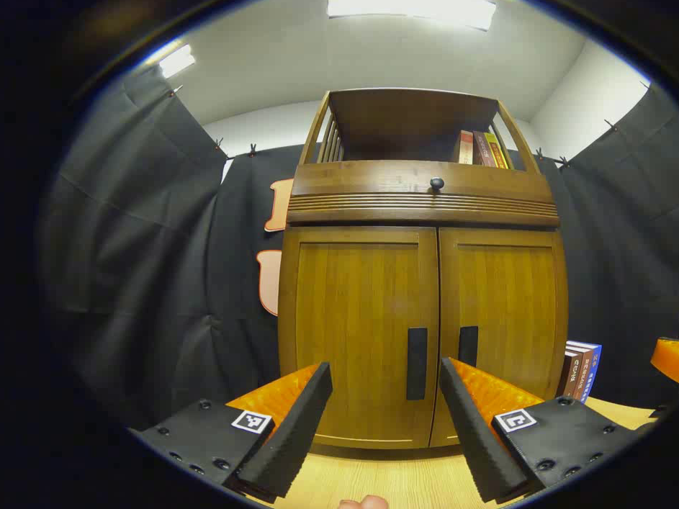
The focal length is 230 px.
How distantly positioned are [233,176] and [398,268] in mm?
1191

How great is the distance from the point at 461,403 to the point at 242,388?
1184 mm

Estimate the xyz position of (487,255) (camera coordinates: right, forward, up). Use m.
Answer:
(0.259, 0.347, 0.000)

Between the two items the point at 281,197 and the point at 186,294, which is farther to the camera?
the point at 281,197

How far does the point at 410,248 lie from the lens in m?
0.376

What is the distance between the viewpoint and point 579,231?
0.654 metres

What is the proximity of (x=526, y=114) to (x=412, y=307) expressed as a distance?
275.9 cm

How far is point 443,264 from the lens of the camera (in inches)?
14.12

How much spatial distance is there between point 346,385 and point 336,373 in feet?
0.104

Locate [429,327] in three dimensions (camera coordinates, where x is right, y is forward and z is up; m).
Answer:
(0.143, 0.338, -0.138)

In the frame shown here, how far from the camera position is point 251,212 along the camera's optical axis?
1.098 metres

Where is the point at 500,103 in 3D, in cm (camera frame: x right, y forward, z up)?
(48.6, 45.4, 58.0)

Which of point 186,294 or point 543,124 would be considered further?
point 543,124

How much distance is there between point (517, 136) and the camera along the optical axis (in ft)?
1.354

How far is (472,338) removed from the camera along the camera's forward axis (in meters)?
0.290

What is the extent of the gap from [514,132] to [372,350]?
0.727 meters

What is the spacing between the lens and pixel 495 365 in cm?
29.4

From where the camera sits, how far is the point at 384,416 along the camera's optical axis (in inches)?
12.41

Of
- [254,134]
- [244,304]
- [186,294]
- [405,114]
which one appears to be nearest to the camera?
[405,114]

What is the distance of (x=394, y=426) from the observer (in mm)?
306

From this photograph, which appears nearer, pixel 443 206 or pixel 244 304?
pixel 443 206

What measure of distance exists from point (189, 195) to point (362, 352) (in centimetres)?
106.8

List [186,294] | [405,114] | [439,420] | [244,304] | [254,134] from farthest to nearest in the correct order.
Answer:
[254,134], [244,304], [186,294], [405,114], [439,420]
